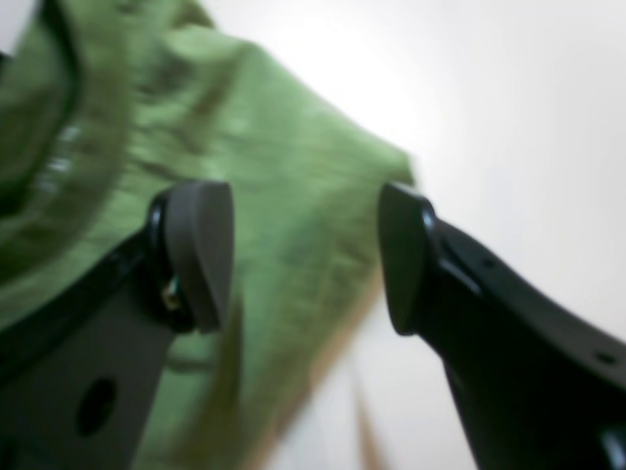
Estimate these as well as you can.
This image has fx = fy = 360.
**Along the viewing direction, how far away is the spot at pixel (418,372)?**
182 mm

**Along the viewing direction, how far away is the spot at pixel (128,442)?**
73 mm

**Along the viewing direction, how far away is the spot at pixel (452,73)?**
223 mm

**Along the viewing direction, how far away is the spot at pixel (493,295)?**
66 mm

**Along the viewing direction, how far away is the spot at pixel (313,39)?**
225 mm

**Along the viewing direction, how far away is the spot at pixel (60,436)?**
55 mm

